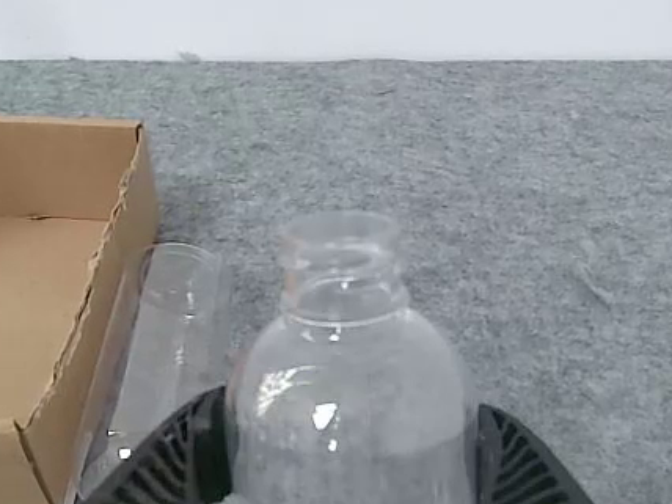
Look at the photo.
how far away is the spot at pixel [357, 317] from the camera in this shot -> Approximately 12.4 cm.
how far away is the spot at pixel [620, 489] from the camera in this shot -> Approximately 24.9 cm.
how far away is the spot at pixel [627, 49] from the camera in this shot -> Approximately 49.3 cm.
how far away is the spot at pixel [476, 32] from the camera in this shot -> Approximately 47.6 cm.
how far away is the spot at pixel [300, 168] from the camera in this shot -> Approximately 38.5 cm.
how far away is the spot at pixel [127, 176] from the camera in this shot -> Approximately 28.5 cm.
